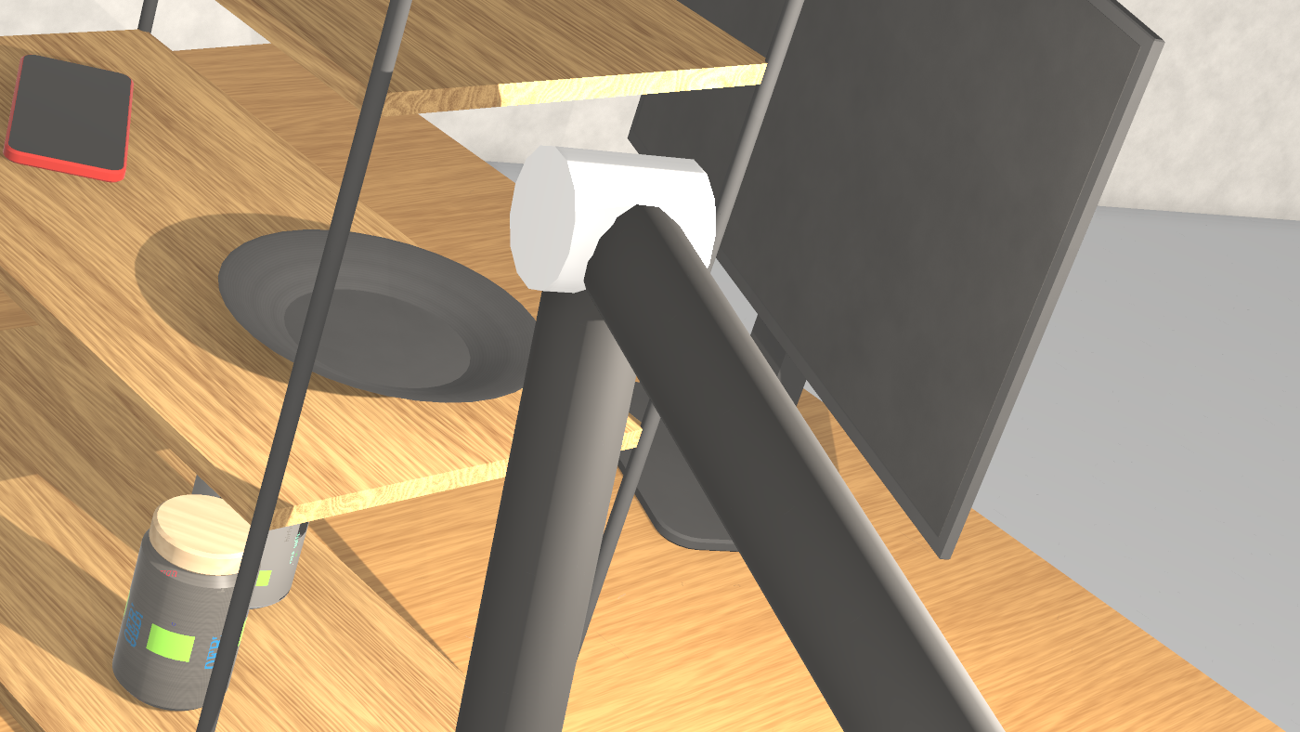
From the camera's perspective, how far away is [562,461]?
1.159m

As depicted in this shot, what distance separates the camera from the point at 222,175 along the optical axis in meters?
1.567

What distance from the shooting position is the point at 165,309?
4.590 feet

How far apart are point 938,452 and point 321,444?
487mm

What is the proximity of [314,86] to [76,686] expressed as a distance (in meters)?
0.990

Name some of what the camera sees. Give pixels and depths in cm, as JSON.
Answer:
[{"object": "jar", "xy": [180, 601], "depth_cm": 142.8}, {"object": "plate", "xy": [383, 316], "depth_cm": 145.9}]

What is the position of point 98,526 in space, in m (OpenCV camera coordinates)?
(-0.348, 0.101, 1.610)

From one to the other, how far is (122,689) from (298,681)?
11.0 centimetres

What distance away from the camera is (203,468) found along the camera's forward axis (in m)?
1.282

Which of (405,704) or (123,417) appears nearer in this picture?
(405,704)

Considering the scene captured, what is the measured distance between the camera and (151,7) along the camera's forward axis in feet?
5.632

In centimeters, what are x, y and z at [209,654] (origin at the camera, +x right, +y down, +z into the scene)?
(-25.1, 16.4, 145.1)

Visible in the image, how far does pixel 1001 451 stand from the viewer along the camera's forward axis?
4.201 metres

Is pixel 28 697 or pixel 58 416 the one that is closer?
pixel 28 697

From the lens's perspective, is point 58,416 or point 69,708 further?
point 58,416

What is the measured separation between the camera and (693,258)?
1.105 meters

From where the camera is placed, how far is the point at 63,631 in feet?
4.939

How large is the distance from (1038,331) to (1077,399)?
294.5 cm
